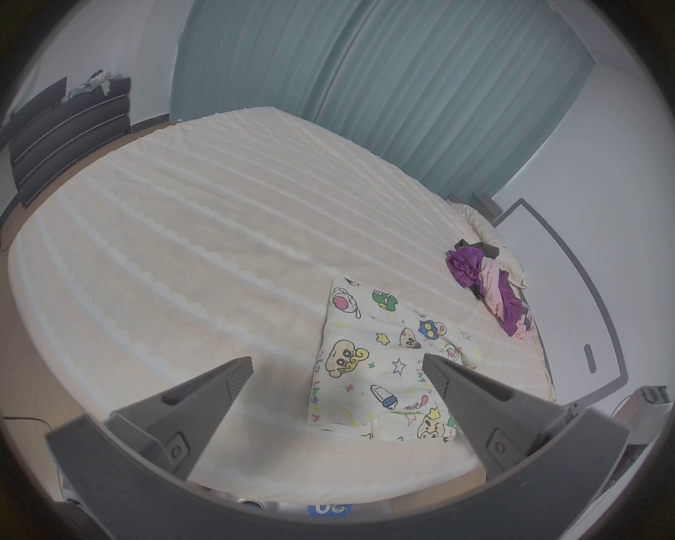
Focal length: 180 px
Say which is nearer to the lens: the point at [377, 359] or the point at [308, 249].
the point at [377, 359]
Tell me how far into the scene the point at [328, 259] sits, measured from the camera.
approximately 13.1 inches
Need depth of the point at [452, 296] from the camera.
approximately 18.0 inches
